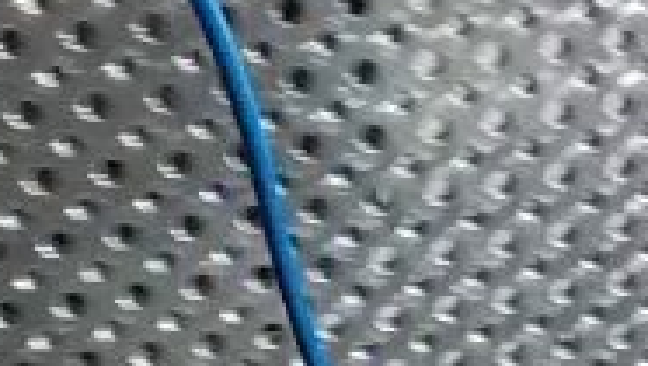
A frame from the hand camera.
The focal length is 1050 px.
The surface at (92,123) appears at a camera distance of 0.314 metres.
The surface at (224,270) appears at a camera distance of 0.330 metres.
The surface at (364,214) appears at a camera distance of 0.331 metres.
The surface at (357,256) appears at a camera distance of 0.334 metres.
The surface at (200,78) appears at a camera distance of 0.314 metres.
